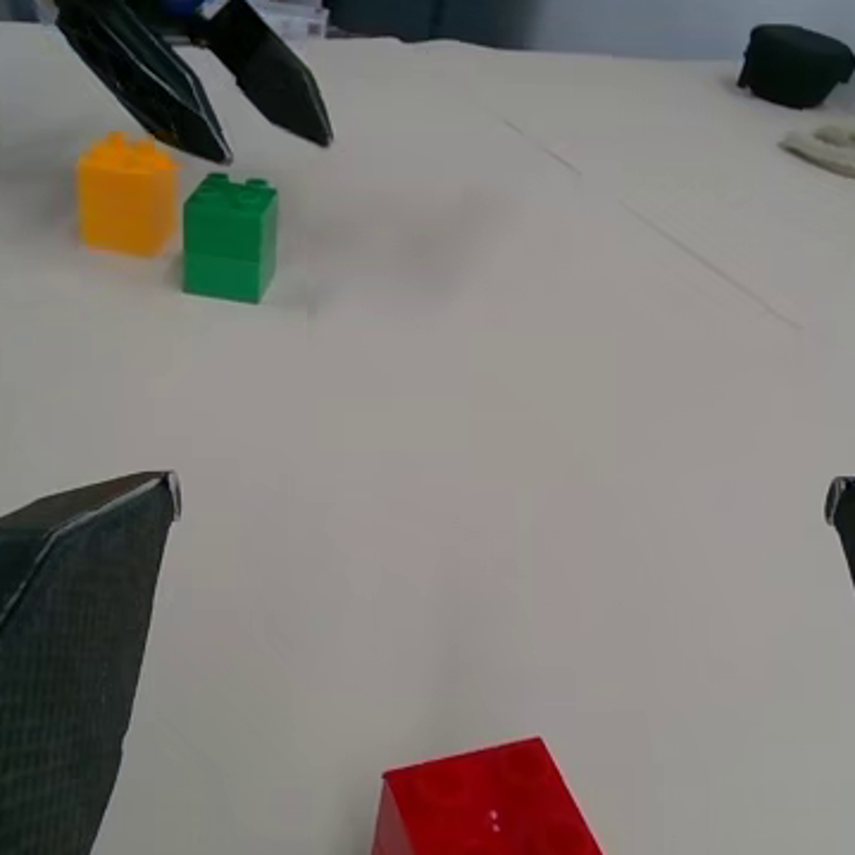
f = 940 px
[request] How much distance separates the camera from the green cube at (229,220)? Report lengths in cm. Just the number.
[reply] 34.5
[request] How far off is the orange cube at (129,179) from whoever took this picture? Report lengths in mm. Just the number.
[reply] 362
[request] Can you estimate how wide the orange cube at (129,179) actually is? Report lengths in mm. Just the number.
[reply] 36
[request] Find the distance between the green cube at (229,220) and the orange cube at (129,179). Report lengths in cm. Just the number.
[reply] 5.0
